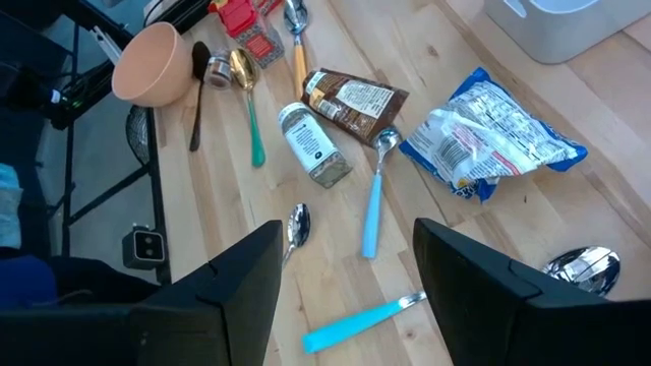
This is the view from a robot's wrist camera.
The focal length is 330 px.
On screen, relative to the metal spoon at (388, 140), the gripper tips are lower.
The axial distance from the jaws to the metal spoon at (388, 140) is 11 in.
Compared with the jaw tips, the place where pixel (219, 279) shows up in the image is lower.
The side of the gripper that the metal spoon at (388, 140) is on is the right.
